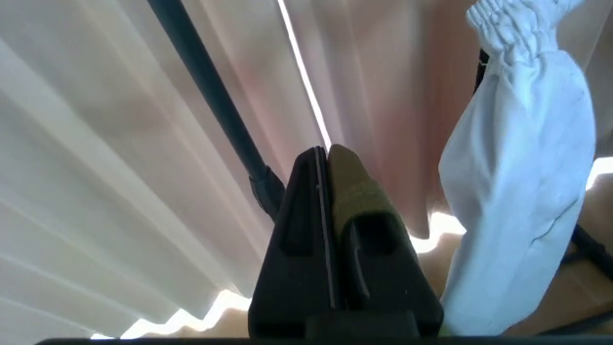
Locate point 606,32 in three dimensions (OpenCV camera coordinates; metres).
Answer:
(0.608, -0.282, 0.638)

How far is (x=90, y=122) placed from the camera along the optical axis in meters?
0.538

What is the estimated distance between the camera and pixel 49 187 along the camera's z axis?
61.0 cm

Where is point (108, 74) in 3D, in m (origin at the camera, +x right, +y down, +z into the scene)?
(-0.320, -0.159, 0.498)

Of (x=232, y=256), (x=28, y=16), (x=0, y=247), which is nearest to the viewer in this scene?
(x=28, y=16)

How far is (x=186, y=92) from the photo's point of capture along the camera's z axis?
0.529 meters

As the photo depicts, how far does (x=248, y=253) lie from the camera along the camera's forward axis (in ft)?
3.149

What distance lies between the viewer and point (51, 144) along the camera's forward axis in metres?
0.559

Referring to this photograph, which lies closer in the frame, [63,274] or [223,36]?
[223,36]

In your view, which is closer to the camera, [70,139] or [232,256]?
[70,139]

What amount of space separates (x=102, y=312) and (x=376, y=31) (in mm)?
1108

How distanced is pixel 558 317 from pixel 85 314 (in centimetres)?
136.8

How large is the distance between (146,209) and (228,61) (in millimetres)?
416

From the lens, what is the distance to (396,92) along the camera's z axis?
0.643 metres

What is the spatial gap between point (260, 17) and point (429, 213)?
79.5cm

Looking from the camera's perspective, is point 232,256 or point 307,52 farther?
point 232,256

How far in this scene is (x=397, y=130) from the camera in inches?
28.25

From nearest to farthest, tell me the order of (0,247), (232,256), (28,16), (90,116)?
1. (28,16)
2. (90,116)
3. (0,247)
4. (232,256)

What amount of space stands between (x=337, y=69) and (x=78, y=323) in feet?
3.634

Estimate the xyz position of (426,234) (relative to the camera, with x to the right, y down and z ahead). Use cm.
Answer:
(41.3, 21.2, 109.3)

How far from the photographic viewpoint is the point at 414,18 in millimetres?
537

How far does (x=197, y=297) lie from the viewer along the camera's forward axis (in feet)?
3.478

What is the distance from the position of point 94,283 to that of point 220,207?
0.437 meters
